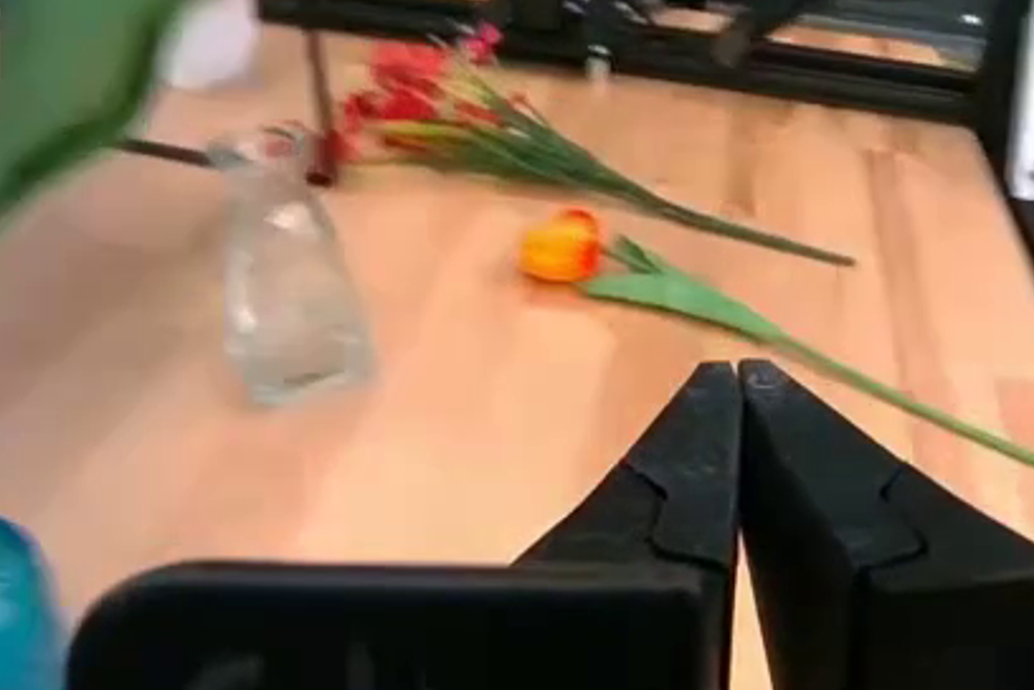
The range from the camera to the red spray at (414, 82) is 548 millimetres.
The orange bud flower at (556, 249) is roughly 43 millimetres across.
